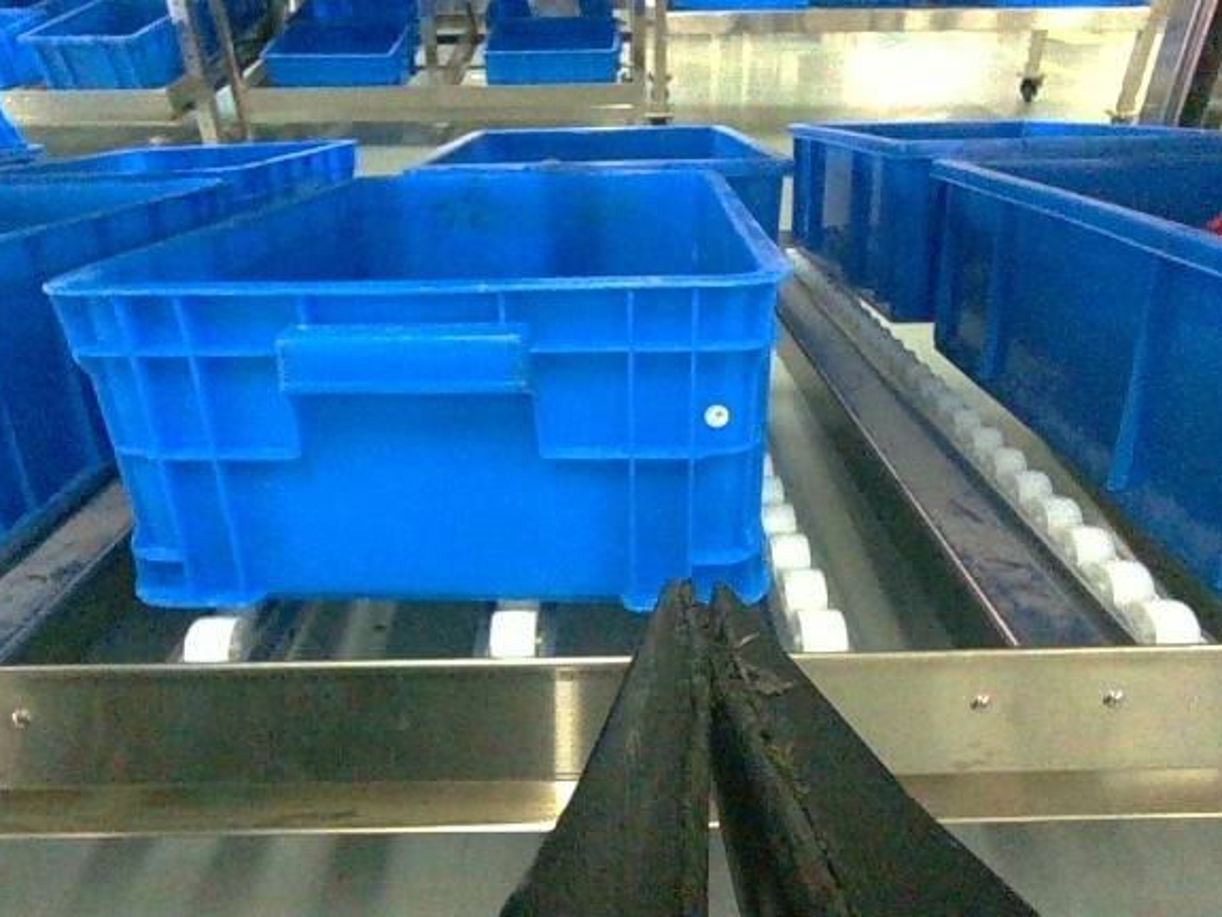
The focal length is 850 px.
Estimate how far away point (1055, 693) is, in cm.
35.5
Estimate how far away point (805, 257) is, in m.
1.097
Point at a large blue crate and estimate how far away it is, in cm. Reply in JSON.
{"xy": [501, 366], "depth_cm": 34.5}
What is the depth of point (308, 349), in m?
0.346
